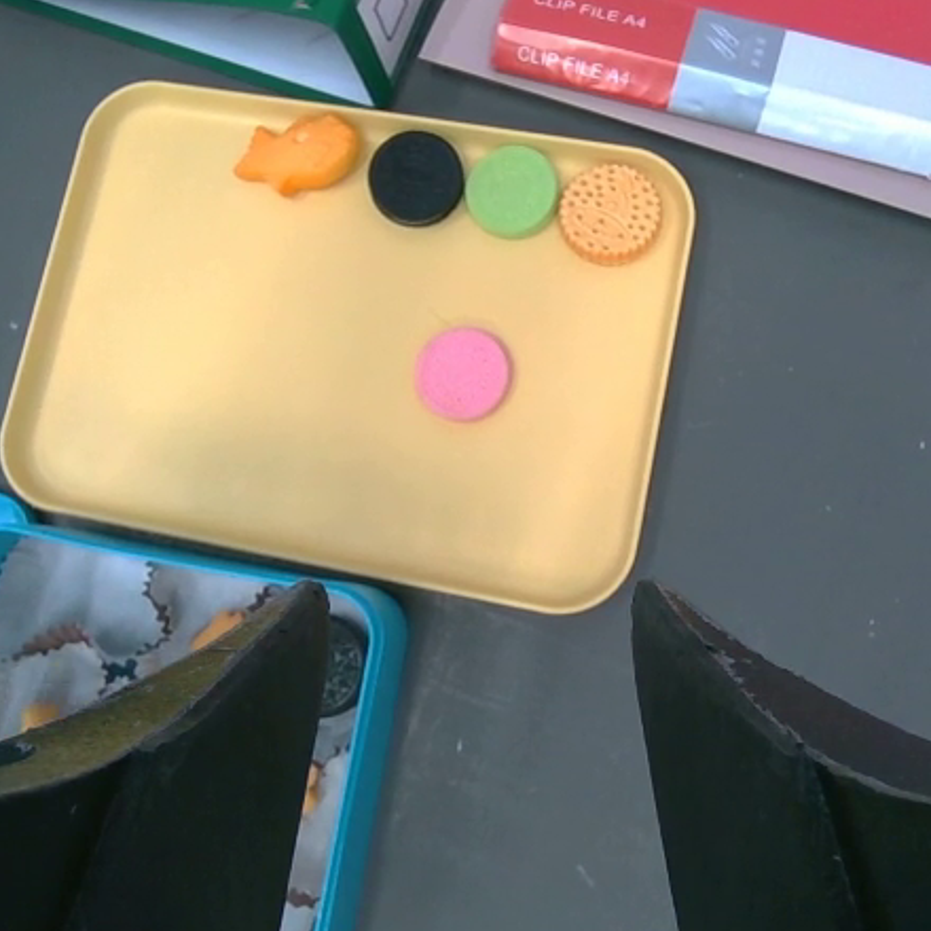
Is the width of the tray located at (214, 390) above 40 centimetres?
no
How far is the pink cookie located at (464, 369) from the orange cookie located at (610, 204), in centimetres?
Around 10.4 centimetres.
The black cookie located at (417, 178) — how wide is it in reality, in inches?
It measures about 1.8 inches.
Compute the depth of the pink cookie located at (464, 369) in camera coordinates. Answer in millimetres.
390 millimetres.
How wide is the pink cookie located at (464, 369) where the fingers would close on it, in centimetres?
My estimate is 4.5 centimetres.
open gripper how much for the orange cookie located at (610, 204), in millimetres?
Maybe 48 millimetres.
